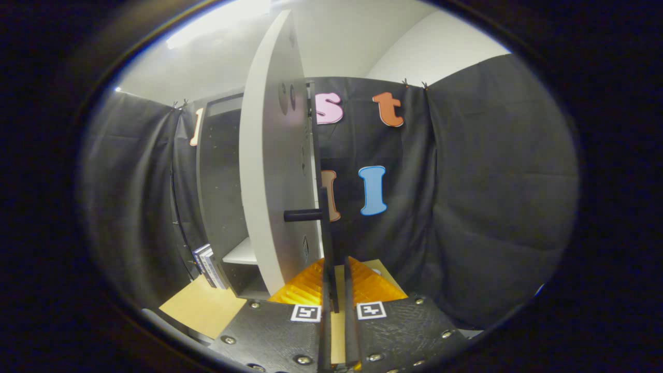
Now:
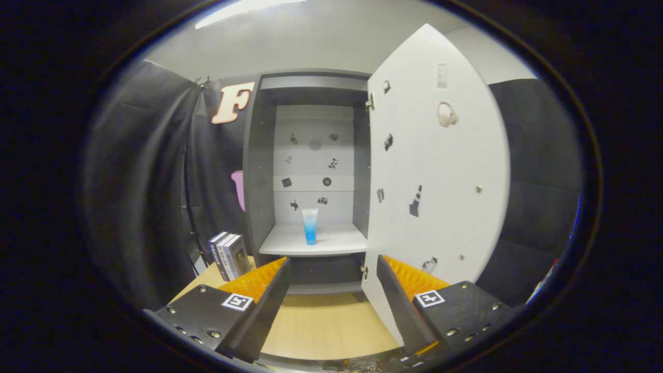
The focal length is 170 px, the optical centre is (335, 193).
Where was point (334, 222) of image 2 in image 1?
hidden
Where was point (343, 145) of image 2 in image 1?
hidden
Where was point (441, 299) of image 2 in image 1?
on the gripper
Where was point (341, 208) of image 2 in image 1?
hidden
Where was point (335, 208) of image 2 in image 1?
hidden
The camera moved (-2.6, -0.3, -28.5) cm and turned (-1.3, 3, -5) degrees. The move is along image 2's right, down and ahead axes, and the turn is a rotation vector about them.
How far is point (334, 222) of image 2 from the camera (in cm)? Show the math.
In image 1: hidden, so can't triangulate
Depth by eye ~ 80.4 cm
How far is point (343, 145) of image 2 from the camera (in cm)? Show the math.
In image 1: hidden, so can't triangulate
Depth by eye ~ 75.4 cm
